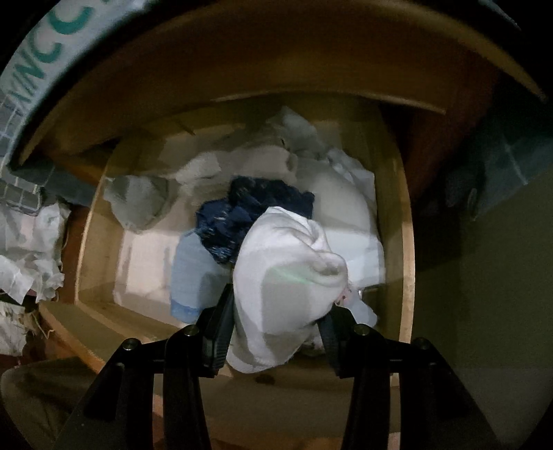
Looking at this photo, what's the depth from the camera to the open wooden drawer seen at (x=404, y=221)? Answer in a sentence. The open wooden drawer seen at (x=404, y=221) appears at a camera distance of 5.6 inches.
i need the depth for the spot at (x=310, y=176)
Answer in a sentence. Seen from the camera, the spot at (x=310, y=176) lies at a depth of 7.8 inches.
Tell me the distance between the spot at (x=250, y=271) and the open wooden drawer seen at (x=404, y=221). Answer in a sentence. A straight line from the spot at (x=250, y=271) to the open wooden drawer seen at (x=404, y=221) would be 4.8 inches long.
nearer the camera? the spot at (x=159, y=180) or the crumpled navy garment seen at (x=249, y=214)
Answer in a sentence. Between the spot at (x=159, y=180) and the crumpled navy garment seen at (x=249, y=214), the one more in the foreground is the crumpled navy garment seen at (x=249, y=214).
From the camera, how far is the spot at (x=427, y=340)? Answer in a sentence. The depth at the spot at (x=427, y=340) is 2.5 inches.
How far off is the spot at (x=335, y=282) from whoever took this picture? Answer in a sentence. The spot at (x=335, y=282) is at a depth of 3.6 inches.
